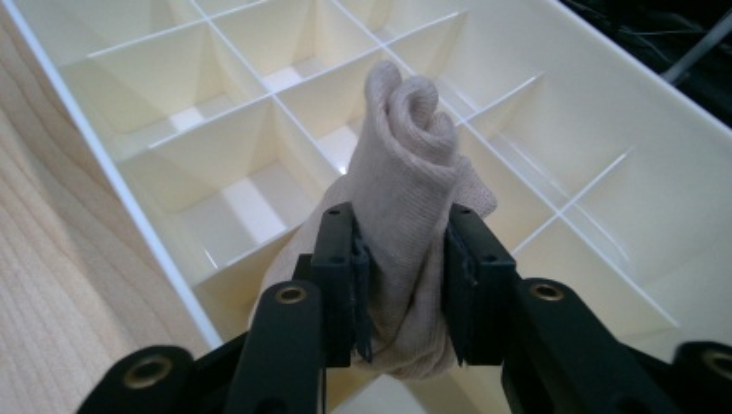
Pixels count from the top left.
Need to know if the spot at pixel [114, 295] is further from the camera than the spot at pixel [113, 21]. no
